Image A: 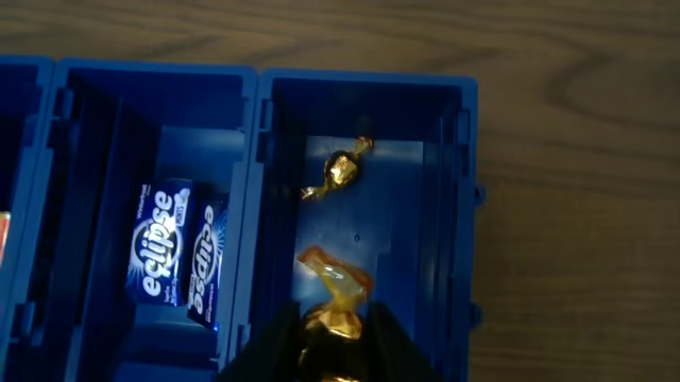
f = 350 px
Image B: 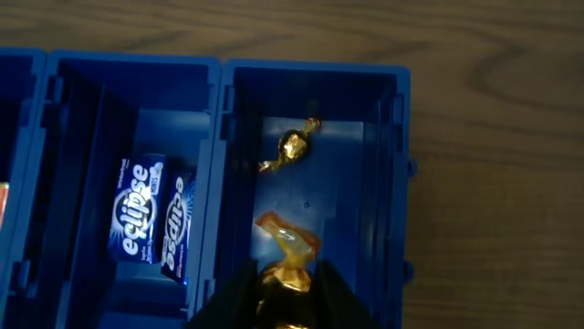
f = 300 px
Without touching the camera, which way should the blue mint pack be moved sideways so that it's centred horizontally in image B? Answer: Right.
